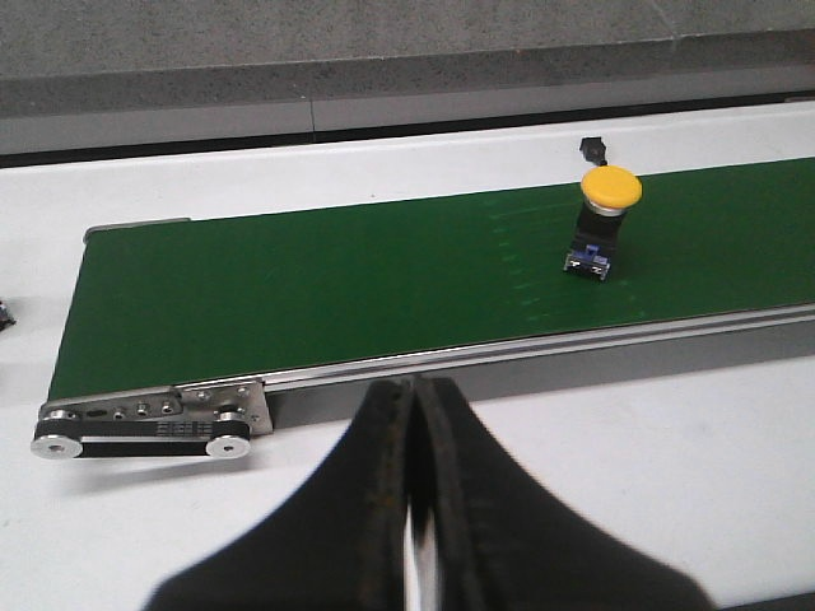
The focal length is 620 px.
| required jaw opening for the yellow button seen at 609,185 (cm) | 3.7 |
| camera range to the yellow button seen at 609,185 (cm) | 39.8 |
